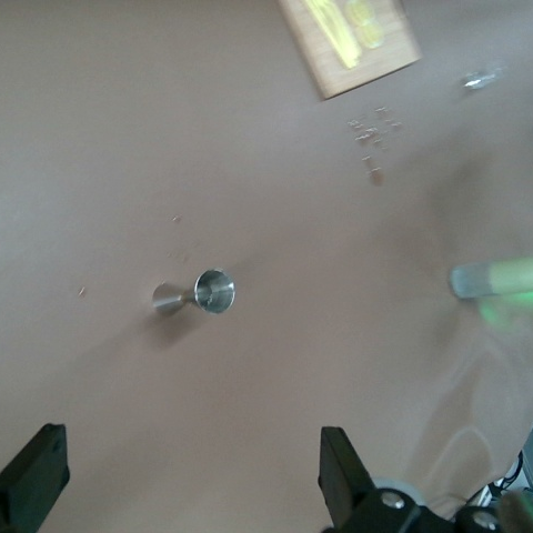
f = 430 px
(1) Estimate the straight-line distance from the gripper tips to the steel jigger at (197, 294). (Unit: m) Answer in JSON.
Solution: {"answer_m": 0.292}
